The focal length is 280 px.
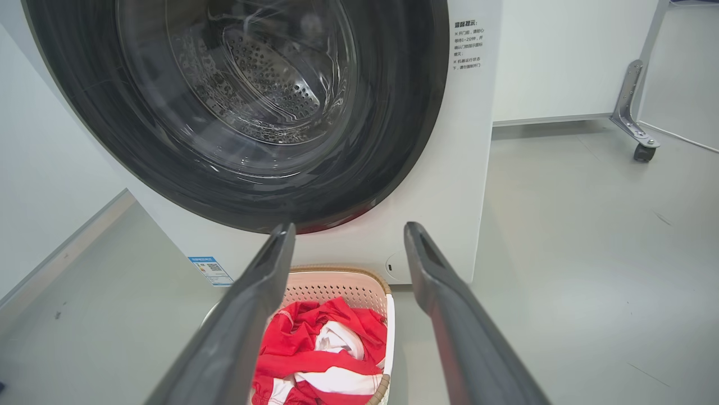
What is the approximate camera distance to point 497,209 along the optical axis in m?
0.744

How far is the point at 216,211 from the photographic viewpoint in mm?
456

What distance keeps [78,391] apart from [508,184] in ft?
3.901

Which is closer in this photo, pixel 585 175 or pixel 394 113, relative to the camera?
pixel 394 113

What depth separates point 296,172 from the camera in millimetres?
420

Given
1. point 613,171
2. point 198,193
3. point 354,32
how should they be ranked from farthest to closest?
point 613,171 → point 198,193 → point 354,32

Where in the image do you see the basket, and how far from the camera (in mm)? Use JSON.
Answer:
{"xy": [337, 292], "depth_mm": 514}

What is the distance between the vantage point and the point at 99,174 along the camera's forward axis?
102.6 cm

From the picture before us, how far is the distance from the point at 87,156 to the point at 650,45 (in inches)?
73.38

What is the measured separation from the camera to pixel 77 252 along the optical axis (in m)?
0.942

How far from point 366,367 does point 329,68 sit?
1.417 feet

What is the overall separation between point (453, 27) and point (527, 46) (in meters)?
0.681

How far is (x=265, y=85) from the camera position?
1.289 feet

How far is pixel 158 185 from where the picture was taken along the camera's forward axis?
0.436 m

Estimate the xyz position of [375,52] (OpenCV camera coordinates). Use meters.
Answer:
(0.018, -0.194, 0.311)

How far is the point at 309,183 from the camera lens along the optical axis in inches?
16.61

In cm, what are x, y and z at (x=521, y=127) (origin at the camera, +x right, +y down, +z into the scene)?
(62.3, -37.1, 105.8)

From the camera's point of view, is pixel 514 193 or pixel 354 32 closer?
pixel 354 32
